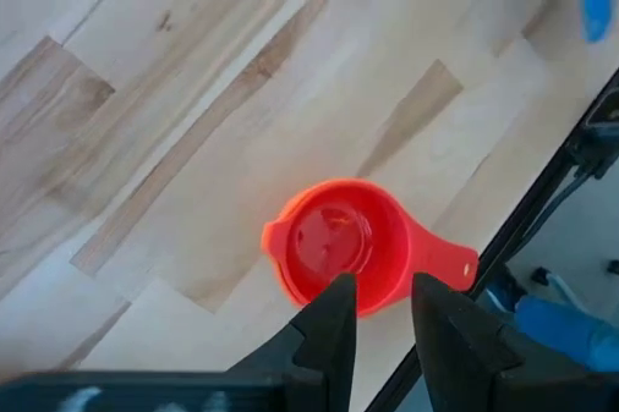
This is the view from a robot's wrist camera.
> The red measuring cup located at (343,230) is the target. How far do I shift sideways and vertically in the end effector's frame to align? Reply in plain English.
It's 1.7 cm left and 4.3 cm down.
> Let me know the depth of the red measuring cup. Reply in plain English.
Maybe 27.4 cm.
